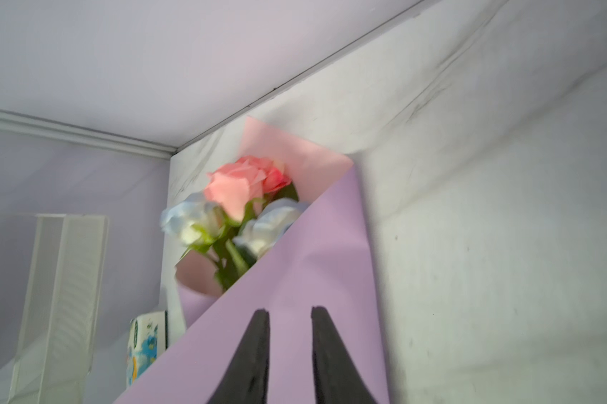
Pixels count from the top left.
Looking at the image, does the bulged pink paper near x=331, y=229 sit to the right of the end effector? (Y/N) Y
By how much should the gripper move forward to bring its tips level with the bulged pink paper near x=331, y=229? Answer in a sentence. The bulged pink paper near x=331, y=229 lies ahead of the gripper tips, along the gripper axis, by 82 mm.
